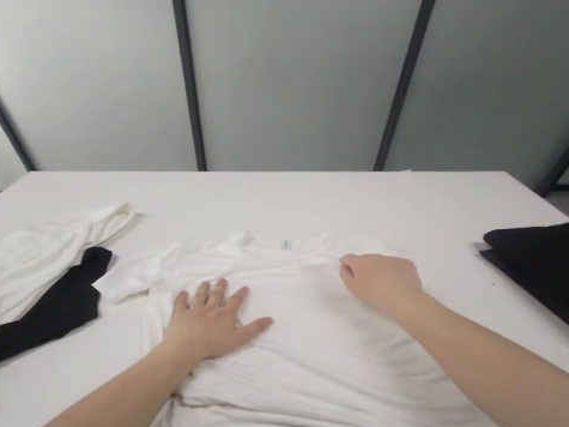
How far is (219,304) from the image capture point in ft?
1.59

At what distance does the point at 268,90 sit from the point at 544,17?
1184 mm

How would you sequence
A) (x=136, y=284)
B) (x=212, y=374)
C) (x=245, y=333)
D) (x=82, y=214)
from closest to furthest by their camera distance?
(x=212, y=374)
(x=245, y=333)
(x=136, y=284)
(x=82, y=214)

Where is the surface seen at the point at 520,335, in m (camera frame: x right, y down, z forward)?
(0.304, 0.213, 0.491)

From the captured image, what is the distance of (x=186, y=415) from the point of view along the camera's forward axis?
340 mm

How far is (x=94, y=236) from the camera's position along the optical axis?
0.64 meters

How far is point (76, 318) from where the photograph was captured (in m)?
0.47

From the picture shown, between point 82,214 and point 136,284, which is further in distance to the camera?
point 82,214

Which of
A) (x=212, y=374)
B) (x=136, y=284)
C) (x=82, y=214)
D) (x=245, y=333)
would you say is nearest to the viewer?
(x=212, y=374)

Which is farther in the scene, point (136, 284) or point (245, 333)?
point (136, 284)

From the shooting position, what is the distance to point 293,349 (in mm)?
434

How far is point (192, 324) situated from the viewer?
1.403ft

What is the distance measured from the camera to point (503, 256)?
25.38 inches

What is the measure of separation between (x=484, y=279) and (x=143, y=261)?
54.2 cm

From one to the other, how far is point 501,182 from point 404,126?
4.105 ft

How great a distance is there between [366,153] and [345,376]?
1985 millimetres

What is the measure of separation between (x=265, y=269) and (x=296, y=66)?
65.06 inches

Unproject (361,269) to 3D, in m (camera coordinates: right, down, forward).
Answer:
(0.098, 0.098, 0.485)

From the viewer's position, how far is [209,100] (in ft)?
6.47

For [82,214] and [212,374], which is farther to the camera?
[82,214]

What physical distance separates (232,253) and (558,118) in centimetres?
223.2

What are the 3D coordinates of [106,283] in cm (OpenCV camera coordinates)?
(-27.1, 14.2, 53.1)

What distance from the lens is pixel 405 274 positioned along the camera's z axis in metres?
0.47
